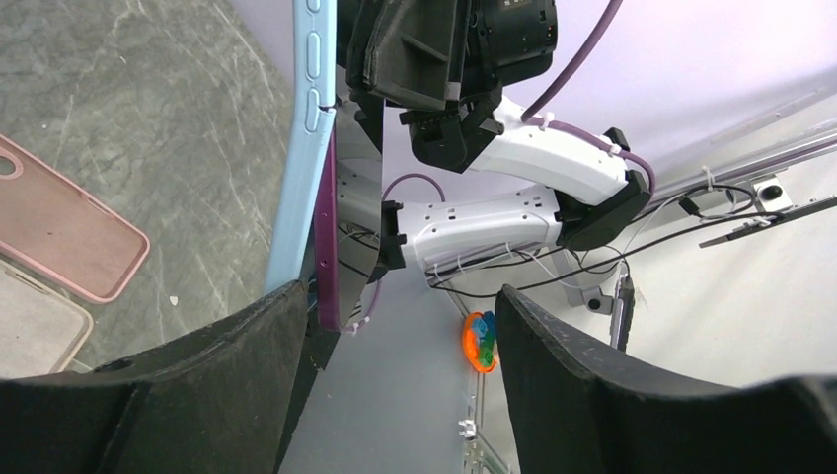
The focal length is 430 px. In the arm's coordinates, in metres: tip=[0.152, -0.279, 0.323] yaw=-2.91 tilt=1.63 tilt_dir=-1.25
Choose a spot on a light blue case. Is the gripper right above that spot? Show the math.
Light blue case: at (315, 88)
Where the gripper would land: (3, 451)
Gap right in the picture ≈ -0.066 m, after correcting for the viewing angle (in raw pixels, the point is right of the landing spot)
Gap up in the picture ≈ 0.018 m
Picture right, in the arm's axes = (cos(yaw), sin(yaw)) = (cos(-2.91), sin(-2.91)) = (-0.973, -0.230)
Picture up, in the arm's axes = (-sin(yaw), cos(yaw)) = (0.230, -0.973)
Move = gap right × picture right + gap up × picture up = -0.066 × (-0.973, -0.230) + 0.018 × (0.230, -0.973) = (0.068, -0.002) m
Goal = tip + move = (0.152, -0.279) + (0.068, -0.002) = (0.220, -0.281) m
Distance to move = √(0.068² + (-0.002)²) = 0.068 m
Lined up (within 0.02 m)? 0.068 ≥ 0.02, so no
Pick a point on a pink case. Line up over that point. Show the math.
Pink case: at (65, 236)
Where the gripper would land: (3, 451)
Gap right in the picture ≈ -0.052 m, after correcting for the viewing angle (in raw pixels, the point is right of the landing spot)
Gap up in the picture ≈ 0.146 m
Picture right, in the arm's axes = (cos(yaw), sin(yaw)) = (cos(-2.91), sin(-2.91)) = (-0.973, -0.230)
Picture up, in the arm's axes = (-sin(yaw), cos(yaw)) = (0.230, -0.973)
Move = gap right × picture right + gap up × picture up = -0.052 × (-0.973, -0.230) + 0.146 × (0.230, -0.973) = (0.084, -0.130) m
Goal = tip + move = (0.152, -0.279) + (0.084, -0.130) = (0.236, -0.409) m
Distance to move = √(0.084² + (-0.130)²) = 0.155 m
Lined up to begin with (within 0.02 m)? 0.155 ≥ 0.02, so no
